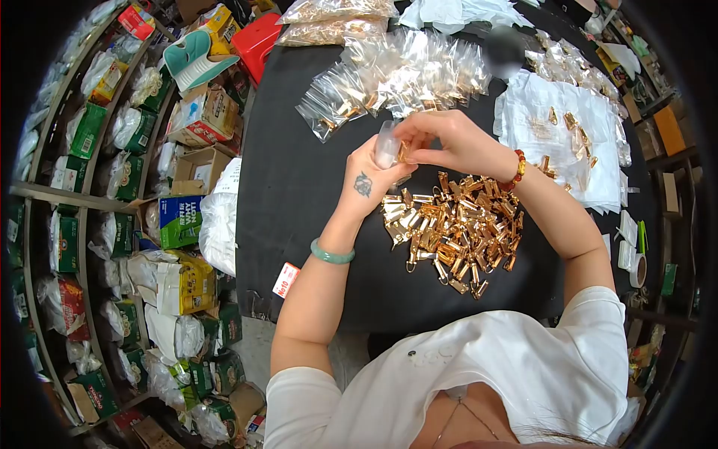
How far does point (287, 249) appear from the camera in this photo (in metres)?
0.35

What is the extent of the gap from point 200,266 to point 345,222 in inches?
34.78

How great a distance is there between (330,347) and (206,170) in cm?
120.4

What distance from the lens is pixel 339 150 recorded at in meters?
0.36

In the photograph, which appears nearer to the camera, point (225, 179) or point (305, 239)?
point (305, 239)

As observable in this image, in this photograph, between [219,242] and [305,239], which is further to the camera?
[219,242]

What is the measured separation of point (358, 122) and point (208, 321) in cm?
103.5

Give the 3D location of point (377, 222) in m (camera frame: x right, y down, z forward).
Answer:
(0.028, -0.017, 0.336)

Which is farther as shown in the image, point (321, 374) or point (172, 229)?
point (172, 229)

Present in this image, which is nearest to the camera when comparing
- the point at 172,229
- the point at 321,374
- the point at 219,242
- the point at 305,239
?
the point at 321,374

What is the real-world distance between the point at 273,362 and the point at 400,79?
47.6cm

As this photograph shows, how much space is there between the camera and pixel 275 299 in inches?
13.72

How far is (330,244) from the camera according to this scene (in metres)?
0.29

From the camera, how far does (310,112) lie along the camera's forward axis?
347 mm

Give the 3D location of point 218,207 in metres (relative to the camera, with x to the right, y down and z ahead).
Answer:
(-0.269, -0.052, 0.381)

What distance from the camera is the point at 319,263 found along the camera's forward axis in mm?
288

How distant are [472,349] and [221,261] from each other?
45.8cm

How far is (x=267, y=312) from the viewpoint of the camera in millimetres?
349

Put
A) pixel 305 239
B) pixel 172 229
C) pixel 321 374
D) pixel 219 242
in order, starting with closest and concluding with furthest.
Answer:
1. pixel 321 374
2. pixel 305 239
3. pixel 219 242
4. pixel 172 229

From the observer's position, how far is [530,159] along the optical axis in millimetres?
305

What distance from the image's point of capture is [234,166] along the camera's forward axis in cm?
42.4

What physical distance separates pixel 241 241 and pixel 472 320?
0.37 metres

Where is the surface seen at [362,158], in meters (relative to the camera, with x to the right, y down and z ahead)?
(0.005, -0.093, 0.270)
